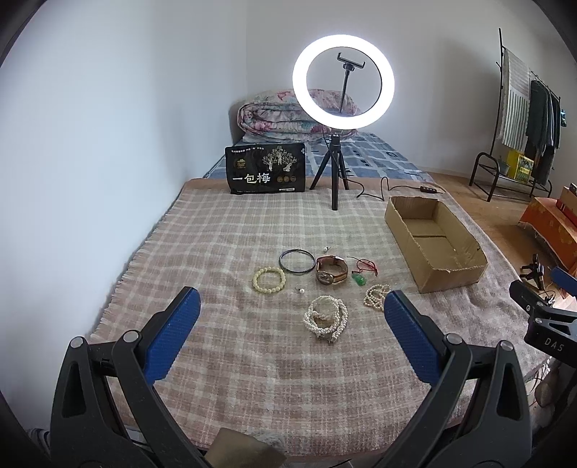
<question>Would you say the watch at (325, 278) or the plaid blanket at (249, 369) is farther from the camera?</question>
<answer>The watch is more distant.</answer>
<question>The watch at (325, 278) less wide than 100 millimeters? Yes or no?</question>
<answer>yes</answer>
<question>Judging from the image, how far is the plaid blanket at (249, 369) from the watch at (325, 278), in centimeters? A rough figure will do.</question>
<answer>roughly 20 centimeters</answer>
